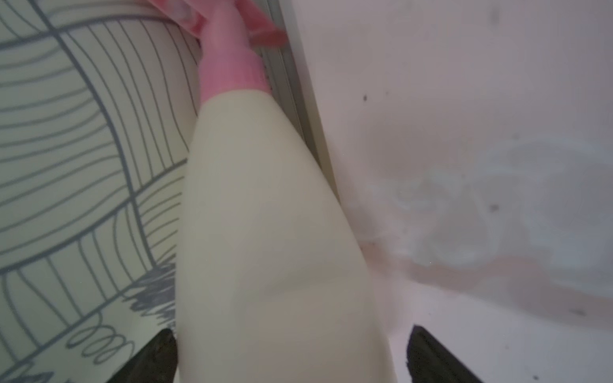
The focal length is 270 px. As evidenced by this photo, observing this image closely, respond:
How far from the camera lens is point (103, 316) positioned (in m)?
0.096

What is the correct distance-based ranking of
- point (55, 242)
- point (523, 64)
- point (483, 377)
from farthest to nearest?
point (483, 377) → point (55, 242) → point (523, 64)

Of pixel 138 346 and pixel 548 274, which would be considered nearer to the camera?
pixel 548 274

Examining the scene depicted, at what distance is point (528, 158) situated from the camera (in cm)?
7.0

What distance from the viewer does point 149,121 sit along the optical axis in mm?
111

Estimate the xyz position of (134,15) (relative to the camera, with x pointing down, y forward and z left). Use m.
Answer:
(-0.069, 0.107, 0.072)

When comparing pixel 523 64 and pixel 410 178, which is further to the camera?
pixel 410 178

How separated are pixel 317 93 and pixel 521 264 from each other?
3.15 inches

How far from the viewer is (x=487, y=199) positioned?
0.079 metres

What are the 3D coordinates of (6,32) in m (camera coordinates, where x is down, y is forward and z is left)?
(-0.047, 0.078, 0.094)

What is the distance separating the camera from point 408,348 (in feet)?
0.321

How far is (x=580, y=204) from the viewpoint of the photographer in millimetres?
68

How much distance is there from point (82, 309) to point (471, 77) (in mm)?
140

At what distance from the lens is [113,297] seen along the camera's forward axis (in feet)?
0.323

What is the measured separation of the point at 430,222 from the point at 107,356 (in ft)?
0.414

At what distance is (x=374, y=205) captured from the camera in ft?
0.331

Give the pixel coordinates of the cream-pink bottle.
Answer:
(274,228)

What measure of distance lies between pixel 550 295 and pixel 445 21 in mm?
77
